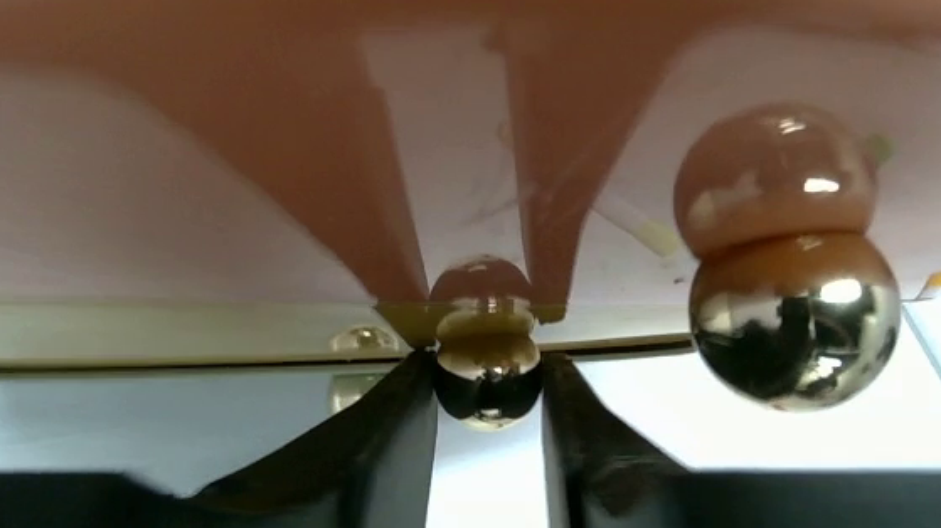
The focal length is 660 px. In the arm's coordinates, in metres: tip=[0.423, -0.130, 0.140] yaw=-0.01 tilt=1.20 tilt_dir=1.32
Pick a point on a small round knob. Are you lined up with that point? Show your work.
Small round knob: pixel (485, 360)
Where the gripper would land if lowered straight down: (488, 366)
Error right in the image ≈ -0.007 m
Error up in the image ≈ 0.000 m
Image right, in the arm's axes = (cos(yaw), sin(yaw)) = (cos(-0.01), sin(-0.01)) = (1.000, -0.010)
Image up, in the arm's axes = (-sin(yaw), cos(yaw)) = (0.010, 1.000)
Move = error right * image right + error up * image up = -0.007 * (1.000, -0.010) + 0.000 * (0.010, 1.000) = (-0.007, 0.000) m
New position = tip + move = (0.423, -0.130) + (-0.007, 0.000) = (0.416, -0.130) m
Length of the move = sqrt((-0.007)^2 + 0.000^2) = 0.007 m
Lined up (within 0.02 m)? 0.007 < 0.02, so yes
